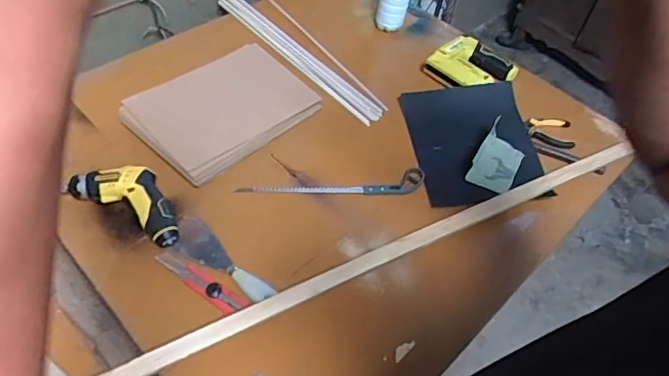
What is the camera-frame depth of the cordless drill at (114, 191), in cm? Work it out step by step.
Edges: (71, 177), (179, 239)
Actual size across the line of sight ≈ 19.3 cm
Size in pixels = √((179 - 71)² + (239 - 177)²) = 125 px
Focal length ≈ 510 px
Distance from the camera = focal length · actual size / size in pixels = 510 · 19.3 / 125 = 78.7 cm
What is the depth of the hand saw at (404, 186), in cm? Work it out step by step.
Edges: (235, 192), (421, 169)
Actual size across the line of sight ≈ 32.2 cm
Size in pixels = √((421 - 235)² + (192 - 169)²) = 187 px
Distance from the camera = focal length · actual size / size in pixels = 510 · 32.2 / 187 = 87.8 cm
